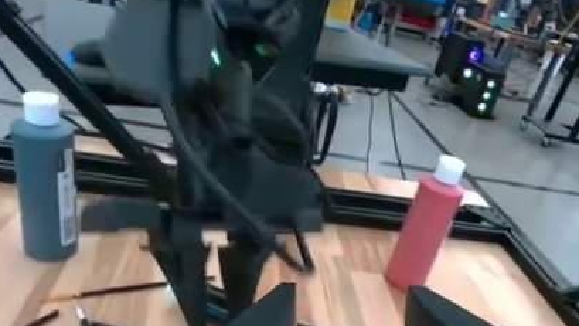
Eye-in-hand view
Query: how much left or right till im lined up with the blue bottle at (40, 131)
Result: Left by 24.3 cm
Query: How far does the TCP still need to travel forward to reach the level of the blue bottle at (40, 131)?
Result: About 30.1 cm
